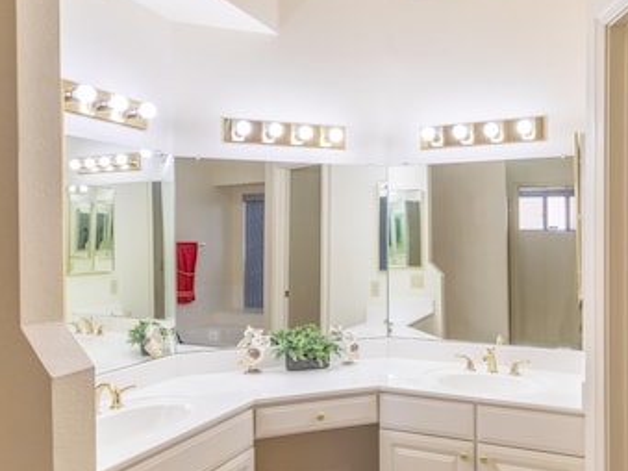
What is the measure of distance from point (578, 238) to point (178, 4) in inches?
83.1

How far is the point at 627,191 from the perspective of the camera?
150 cm

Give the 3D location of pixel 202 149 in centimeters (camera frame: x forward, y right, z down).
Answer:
(266, -54, -42)

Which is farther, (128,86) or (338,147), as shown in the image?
(338,147)

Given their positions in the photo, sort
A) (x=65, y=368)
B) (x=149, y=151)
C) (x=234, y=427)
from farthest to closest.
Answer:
(x=149, y=151) → (x=234, y=427) → (x=65, y=368)

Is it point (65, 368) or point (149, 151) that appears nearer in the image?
point (65, 368)

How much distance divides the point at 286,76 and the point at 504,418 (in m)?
1.93

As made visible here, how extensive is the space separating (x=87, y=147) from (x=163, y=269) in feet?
2.11

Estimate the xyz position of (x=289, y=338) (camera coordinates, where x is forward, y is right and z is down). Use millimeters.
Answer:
(2681, -117, 524)

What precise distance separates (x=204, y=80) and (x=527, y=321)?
1985 mm

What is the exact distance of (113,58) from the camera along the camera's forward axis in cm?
225

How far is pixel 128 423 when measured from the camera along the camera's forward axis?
6.55 feet

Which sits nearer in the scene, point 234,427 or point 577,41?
point 234,427

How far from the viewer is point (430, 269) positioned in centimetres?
282

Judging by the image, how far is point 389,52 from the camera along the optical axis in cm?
281

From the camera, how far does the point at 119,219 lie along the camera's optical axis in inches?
90.5

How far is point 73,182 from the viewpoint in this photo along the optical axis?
2114 mm

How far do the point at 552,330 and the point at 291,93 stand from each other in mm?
1780

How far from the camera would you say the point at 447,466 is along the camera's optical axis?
223 centimetres

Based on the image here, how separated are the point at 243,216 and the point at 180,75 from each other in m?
0.74

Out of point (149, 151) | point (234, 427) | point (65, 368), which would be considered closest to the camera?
point (65, 368)

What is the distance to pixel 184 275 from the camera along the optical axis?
2587 millimetres

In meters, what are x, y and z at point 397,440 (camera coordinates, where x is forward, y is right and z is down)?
(2.34, 0.38, 0.92)
